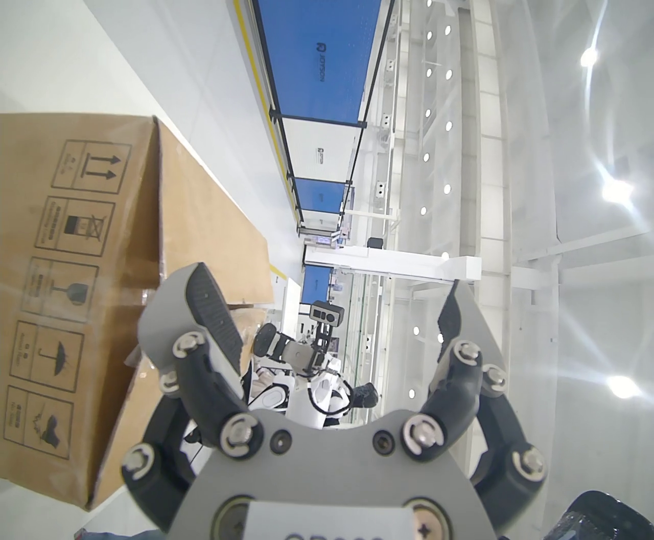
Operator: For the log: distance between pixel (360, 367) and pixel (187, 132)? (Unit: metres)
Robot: Approximately 6.68 meters.
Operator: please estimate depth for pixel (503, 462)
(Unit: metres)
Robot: Close to 0.06 meters.
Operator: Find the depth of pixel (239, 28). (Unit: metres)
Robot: Maybe 1.81 meters.
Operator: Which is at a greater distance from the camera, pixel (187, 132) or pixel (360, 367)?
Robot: My answer is pixel (360, 367).
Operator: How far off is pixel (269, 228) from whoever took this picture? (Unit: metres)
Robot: Estimated at 3.63 meters.
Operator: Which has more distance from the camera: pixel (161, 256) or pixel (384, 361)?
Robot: The farther one is pixel (384, 361).
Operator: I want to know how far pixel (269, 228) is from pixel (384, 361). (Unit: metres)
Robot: approx 4.93 meters
